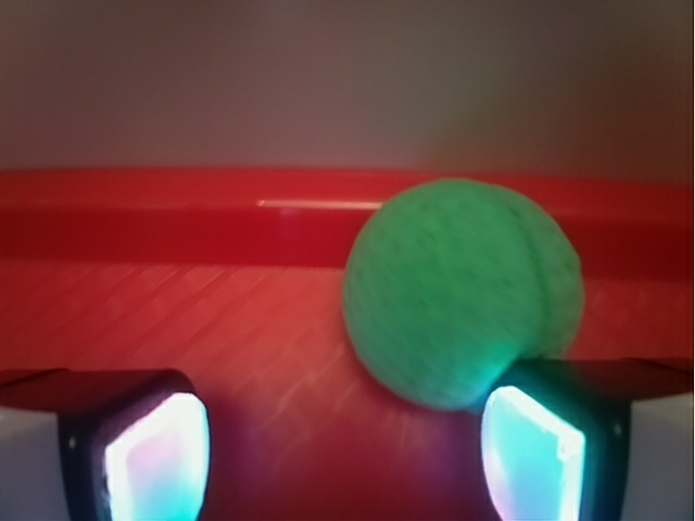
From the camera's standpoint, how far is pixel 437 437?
9.0cm

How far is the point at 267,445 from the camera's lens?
0.299 feet

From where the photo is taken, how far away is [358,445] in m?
0.091

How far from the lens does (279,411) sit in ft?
0.307

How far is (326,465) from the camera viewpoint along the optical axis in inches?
3.52

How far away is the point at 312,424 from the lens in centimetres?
9.2

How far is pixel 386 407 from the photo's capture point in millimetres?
93

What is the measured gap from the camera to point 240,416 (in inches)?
3.67

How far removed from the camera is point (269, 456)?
9.0cm
